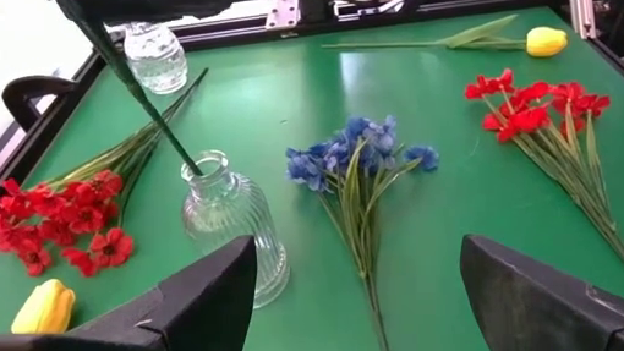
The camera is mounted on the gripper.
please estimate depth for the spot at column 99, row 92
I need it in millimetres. 611
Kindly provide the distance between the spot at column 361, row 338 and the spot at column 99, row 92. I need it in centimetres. 54.4
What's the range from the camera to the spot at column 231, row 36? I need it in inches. 25.9
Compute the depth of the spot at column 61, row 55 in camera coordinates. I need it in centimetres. 284.9
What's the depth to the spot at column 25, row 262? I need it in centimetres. 37.1
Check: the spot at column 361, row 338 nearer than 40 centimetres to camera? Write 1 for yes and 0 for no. 1
